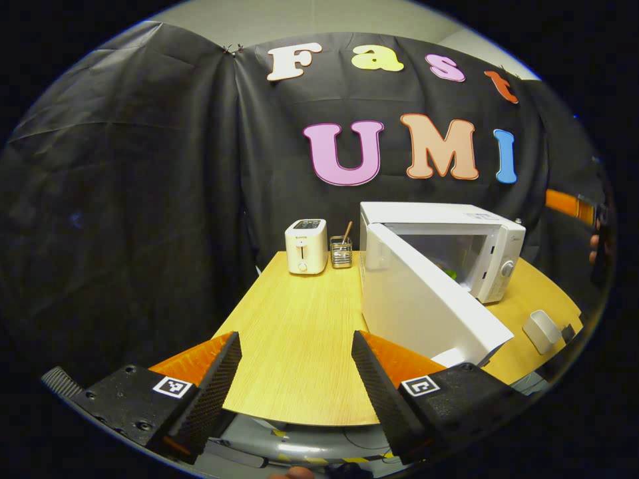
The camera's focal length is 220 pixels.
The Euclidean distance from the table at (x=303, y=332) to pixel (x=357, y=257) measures forty-four centimetres.
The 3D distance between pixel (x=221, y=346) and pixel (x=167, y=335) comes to fifty-seven centimetres.
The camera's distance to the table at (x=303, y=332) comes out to forty-one centimetres.
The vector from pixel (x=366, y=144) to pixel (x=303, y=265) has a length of fifty-six centimetres.
